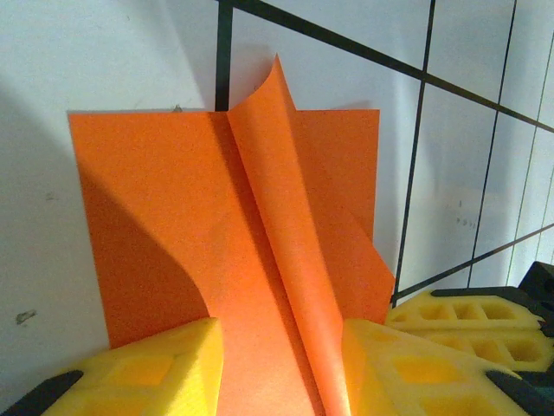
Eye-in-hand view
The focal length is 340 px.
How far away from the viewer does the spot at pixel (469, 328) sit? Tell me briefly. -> I'd estimate 13 centimetres.
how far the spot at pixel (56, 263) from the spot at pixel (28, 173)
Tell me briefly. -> They're about 2 centimetres apart.
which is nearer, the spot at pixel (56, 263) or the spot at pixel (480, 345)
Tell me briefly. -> I'd say the spot at pixel (56, 263).
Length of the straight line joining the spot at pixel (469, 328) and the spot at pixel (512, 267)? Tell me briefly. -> I get 22 centimetres.
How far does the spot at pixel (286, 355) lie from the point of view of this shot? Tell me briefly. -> Close to 12 centimetres.
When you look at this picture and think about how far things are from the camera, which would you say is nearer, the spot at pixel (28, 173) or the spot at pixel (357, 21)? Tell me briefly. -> The spot at pixel (28, 173) is closer.
